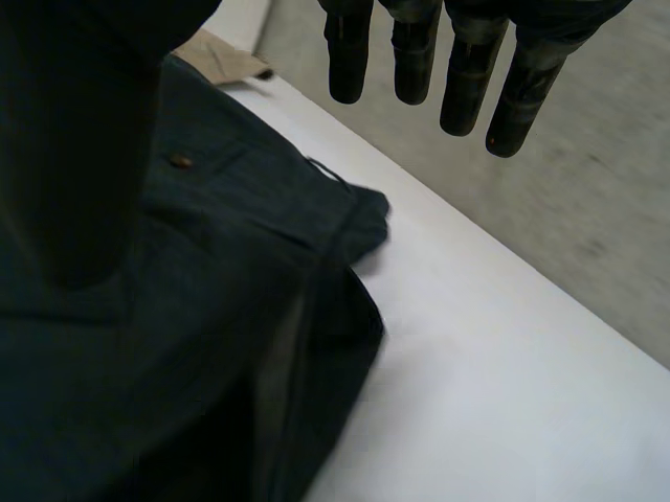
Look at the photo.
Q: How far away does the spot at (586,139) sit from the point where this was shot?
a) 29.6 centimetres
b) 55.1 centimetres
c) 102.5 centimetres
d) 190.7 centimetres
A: b
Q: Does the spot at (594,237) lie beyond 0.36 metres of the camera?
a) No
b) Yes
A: b
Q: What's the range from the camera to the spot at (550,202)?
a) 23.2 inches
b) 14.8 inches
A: a
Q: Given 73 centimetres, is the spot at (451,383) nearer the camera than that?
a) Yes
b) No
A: a
